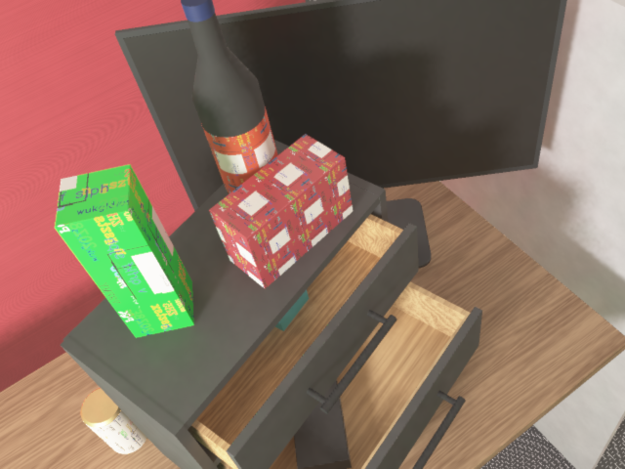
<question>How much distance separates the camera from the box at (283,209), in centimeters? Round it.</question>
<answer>72 centimetres from the camera.</answer>
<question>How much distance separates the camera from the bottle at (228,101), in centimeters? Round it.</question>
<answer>70 centimetres from the camera.</answer>
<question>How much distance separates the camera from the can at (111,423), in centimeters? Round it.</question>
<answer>98 centimetres from the camera.</answer>
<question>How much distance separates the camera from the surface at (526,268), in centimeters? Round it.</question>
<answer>117 centimetres from the camera.</answer>
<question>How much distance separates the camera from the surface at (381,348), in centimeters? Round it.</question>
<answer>97 centimetres from the camera.</answer>
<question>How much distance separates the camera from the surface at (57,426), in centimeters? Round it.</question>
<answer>112 centimetres from the camera.</answer>
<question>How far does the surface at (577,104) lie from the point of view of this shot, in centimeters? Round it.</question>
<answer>Its depth is about 105 centimetres.</answer>
